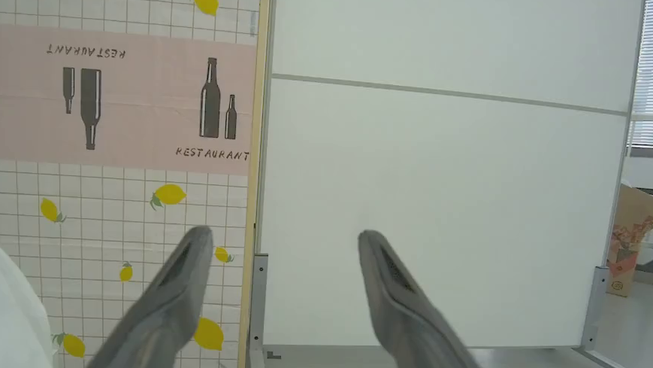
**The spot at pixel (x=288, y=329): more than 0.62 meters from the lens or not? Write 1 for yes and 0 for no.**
1

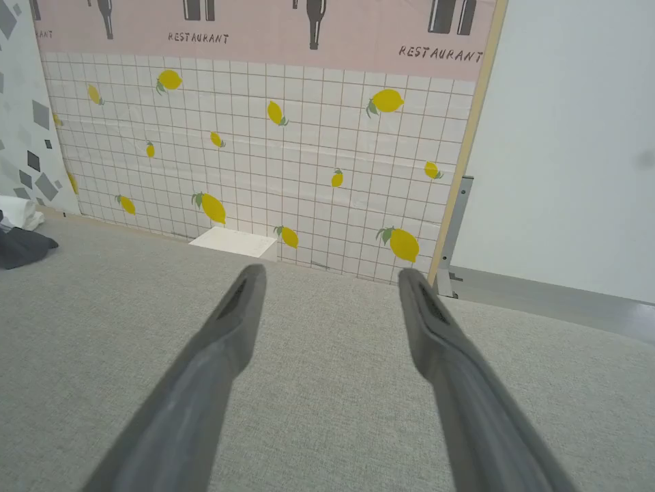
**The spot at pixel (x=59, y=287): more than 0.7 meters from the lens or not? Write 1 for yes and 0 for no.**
0

